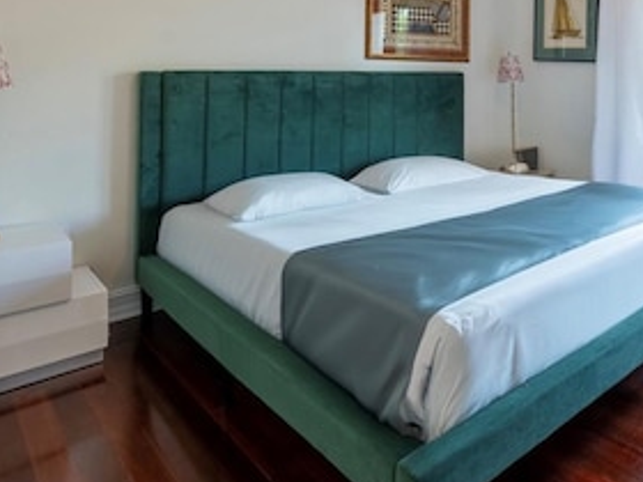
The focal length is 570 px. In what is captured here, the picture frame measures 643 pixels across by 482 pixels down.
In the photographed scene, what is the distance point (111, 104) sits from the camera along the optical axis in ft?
9.31

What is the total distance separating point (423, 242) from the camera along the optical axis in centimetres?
202

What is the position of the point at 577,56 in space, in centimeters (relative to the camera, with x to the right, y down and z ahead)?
(188, -135, 375)

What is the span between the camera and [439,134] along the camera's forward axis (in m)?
3.79

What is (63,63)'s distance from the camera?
2695mm

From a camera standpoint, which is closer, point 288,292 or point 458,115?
point 288,292

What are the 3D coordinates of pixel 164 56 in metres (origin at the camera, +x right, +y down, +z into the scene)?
(-0.74, -0.93, 2.90)

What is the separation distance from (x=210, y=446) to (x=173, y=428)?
19cm

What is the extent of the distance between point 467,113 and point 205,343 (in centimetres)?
269

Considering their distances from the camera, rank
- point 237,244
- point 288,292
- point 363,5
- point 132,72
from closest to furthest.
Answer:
point 288,292 → point 237,244 → point 132,72 → point 363,5

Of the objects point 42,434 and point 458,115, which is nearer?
point 42,434

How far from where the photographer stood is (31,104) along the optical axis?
105 inches

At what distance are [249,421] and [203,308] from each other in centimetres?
44

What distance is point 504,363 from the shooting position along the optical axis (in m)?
1.49

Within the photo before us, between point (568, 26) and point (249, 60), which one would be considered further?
point (568, 26)

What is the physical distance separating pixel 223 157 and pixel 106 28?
2.60 feet

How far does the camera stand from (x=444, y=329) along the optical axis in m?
1.40

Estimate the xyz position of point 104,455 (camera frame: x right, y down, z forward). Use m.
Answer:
(-0.63, 0.63, 2.08)

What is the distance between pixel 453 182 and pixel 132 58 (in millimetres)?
1783

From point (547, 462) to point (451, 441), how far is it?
1.91 ft

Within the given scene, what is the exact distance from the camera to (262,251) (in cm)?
214

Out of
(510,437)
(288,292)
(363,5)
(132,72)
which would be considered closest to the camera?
(510,437)

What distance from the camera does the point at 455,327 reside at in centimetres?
140
